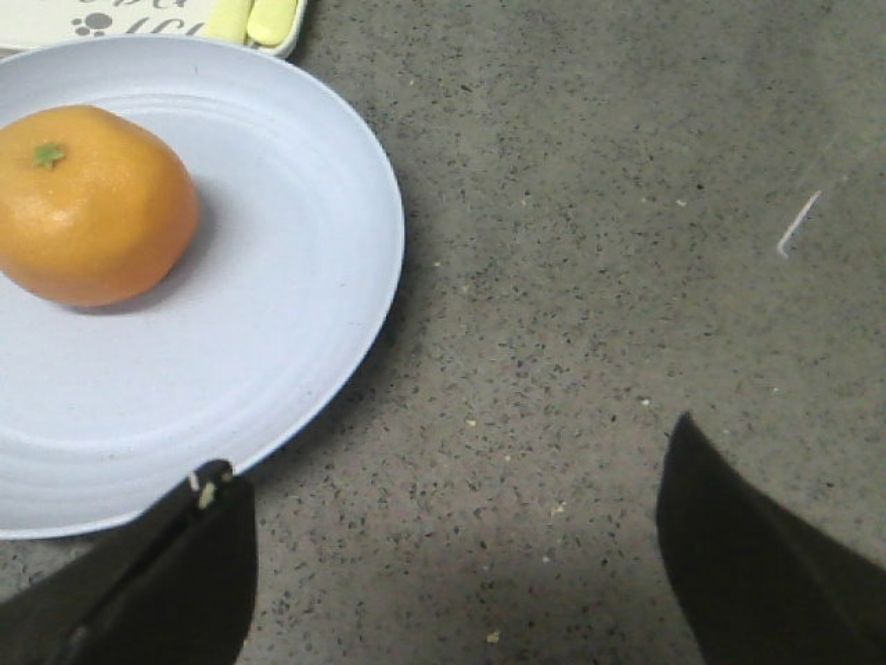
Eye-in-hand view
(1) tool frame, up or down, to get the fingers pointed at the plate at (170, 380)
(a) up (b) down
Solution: b
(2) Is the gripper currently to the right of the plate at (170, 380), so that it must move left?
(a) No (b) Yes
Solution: b
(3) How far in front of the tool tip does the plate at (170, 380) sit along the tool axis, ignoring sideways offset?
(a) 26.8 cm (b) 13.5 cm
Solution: b
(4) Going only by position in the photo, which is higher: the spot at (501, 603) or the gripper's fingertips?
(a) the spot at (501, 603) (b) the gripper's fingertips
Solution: b
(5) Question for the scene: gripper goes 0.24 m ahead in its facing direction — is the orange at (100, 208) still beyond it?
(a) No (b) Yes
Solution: a
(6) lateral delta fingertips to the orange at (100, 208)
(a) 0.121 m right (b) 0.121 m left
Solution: b
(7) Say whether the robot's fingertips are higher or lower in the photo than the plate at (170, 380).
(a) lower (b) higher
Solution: a
